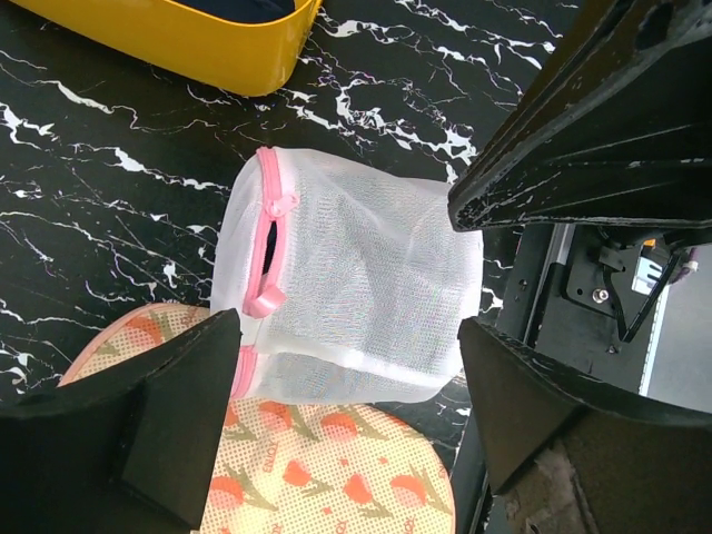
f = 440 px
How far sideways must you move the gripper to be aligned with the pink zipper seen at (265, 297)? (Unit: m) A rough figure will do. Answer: 0.04m to the left, approximately.
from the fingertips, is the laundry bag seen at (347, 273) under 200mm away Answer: yes
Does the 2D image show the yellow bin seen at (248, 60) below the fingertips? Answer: No.
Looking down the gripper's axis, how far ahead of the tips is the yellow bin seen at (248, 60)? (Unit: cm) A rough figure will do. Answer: 24cm ahead.
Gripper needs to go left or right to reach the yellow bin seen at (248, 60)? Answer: Left.
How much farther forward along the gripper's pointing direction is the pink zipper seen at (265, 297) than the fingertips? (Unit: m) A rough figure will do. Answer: Roughly 0.04m ahead of the tips.
